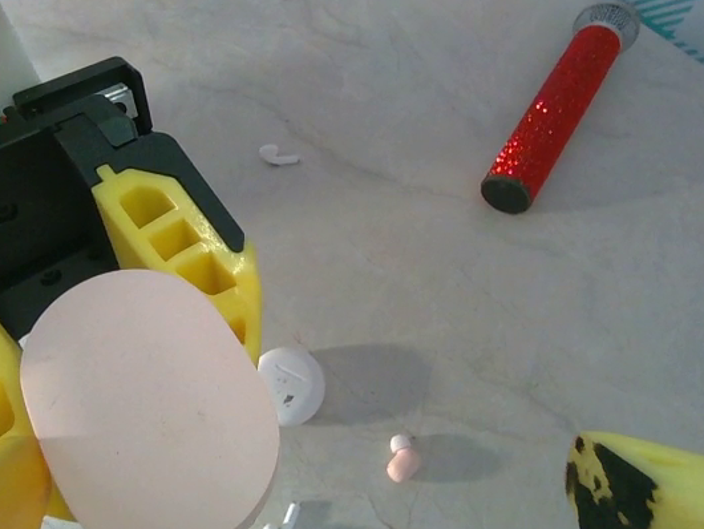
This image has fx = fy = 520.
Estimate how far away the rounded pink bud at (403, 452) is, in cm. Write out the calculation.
Actual span: about 2.7 cm
Edge pixels: (403, 435), (403, 481)
Span in the image = 481 - 435 = 46 px
Distance = focal length * actual span / span in the image = 520 * 2.7 / 46 = 30.5 cm
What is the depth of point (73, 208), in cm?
15.3
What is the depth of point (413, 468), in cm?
31.1
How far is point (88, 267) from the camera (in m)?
0.162
